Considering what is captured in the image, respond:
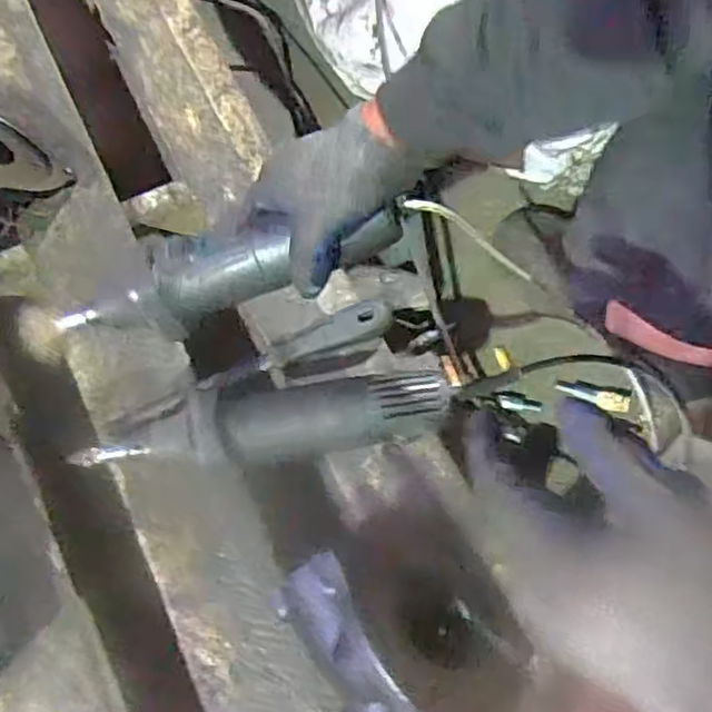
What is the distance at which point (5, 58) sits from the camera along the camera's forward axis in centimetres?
72.8

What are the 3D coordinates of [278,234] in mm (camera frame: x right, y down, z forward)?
(-55, -86, 510)

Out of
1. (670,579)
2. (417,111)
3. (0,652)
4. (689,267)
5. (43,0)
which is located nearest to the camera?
(670,579)

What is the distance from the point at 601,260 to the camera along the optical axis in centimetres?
61.5

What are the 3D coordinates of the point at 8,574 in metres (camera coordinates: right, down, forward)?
(-0.261, 0.164, 0.544)

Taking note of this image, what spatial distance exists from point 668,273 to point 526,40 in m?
0.29

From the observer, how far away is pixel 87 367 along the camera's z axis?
24.07 inches

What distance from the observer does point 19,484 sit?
0.59m

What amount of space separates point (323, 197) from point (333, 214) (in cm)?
1.3

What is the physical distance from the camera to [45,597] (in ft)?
1.81

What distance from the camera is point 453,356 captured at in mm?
742

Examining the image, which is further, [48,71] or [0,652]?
[48,71]

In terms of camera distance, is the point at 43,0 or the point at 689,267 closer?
the point at 689,267

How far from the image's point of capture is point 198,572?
563 mm

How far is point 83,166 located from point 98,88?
25.2 cm

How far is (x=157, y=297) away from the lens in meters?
0.51

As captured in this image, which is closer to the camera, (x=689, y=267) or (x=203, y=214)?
(x=689, y=267)

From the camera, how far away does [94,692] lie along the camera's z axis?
1.753 feet

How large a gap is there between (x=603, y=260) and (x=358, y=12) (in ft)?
1.22

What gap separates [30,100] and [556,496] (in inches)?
25.55

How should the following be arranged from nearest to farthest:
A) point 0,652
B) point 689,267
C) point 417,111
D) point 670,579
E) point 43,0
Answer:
point 670,579 → point 417,111 → point 0,652 → point 689,267 → point 43,0

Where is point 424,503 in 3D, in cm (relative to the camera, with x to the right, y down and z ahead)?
(5.3, 11.4, 56.1)

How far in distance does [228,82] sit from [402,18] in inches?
7.21
